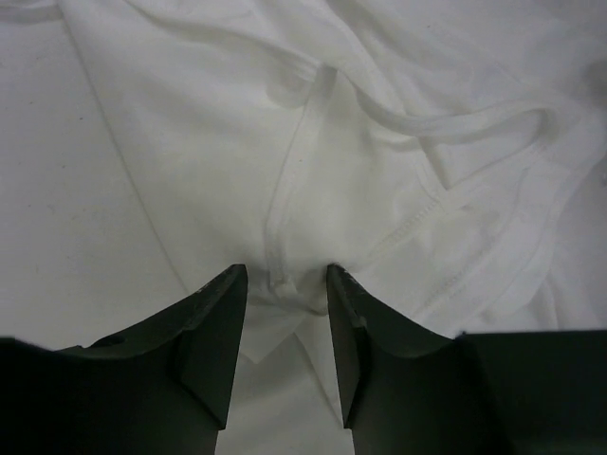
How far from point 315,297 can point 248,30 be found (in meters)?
0.117

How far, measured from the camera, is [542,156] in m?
0.174

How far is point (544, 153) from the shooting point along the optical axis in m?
0.174

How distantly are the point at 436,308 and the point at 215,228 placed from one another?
0.334 ft

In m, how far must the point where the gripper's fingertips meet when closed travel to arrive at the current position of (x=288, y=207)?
0.028

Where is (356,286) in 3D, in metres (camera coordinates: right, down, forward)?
(0.018, 0.017, 0.114)

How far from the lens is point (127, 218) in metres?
0.158

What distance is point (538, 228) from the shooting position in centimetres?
17.3

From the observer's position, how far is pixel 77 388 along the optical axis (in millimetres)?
43

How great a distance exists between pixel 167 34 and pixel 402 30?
0.337ft

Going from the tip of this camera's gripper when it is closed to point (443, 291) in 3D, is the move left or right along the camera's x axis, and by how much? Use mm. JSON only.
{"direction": "right", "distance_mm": 70}

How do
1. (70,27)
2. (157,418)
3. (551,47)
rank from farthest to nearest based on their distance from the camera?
1. (551,47)
2. (70,27)
3. (157,418)

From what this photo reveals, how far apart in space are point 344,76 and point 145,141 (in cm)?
8.8

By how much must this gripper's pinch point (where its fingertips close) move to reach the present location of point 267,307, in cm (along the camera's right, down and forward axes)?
(-0.7, 1.5, 0.9)

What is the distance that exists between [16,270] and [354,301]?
14.5cm

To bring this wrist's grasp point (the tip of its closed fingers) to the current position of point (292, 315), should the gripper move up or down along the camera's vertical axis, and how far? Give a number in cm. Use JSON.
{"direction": "down", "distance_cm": 1.9}

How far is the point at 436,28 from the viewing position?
16.6 centimetres

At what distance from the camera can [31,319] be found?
0.156m

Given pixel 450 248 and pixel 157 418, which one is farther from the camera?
pixel 450 248

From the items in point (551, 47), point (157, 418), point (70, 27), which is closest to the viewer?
point (157, 418)

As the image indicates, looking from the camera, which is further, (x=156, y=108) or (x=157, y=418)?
(x=156, y=108)

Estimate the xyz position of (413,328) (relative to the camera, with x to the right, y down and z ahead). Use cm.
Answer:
(2.6, 2.1, 8.2)

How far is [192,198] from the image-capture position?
153 millimetres

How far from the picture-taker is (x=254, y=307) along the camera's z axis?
0.158 meters

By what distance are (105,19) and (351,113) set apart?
0.110 meters

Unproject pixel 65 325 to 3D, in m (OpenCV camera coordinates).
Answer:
(-0.099, 0.040, 0.158)

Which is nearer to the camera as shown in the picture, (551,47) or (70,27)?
(70,27)
